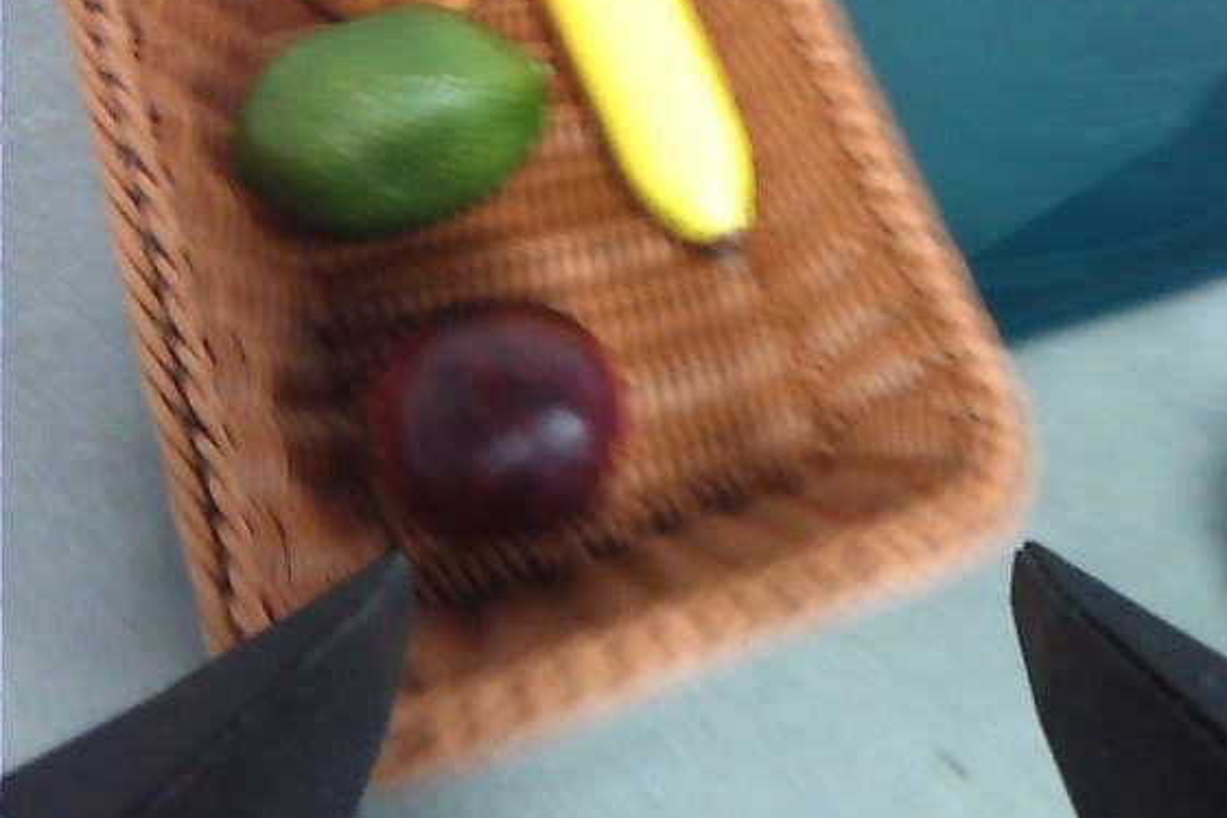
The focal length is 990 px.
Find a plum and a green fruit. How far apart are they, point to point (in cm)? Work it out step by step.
Plum: at (501, 418), depth ≈ 22.8 cm
Green fruit: at (390, 119), depth ≈ 25.1 cm
Gap across the image ≈ 8.1 cm
Depth gap = 25.1 − 22.8 = 2.3 cm
Straight-line distance = √(gap across the image² + depth gap²) = √(8.1² + 2.3²) = 8.4 cm
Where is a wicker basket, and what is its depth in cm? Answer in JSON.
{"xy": [875, 449], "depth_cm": 28.0}
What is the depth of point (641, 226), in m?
0.31
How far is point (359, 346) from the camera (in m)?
0.28
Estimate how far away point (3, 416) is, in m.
0.26
